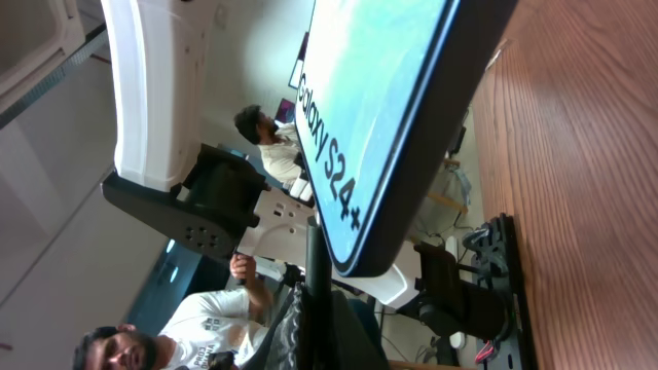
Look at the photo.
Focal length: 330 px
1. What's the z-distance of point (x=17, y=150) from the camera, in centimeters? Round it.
279 centimeters.
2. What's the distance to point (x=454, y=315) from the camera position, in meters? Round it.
0.37 meters.
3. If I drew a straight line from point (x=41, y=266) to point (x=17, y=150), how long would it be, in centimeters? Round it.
130 centimeters.
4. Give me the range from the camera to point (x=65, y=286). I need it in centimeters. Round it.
343 centimeters.
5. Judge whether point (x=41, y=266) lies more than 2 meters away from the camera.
Yes.
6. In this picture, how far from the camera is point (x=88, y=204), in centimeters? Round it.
375 centimeters.
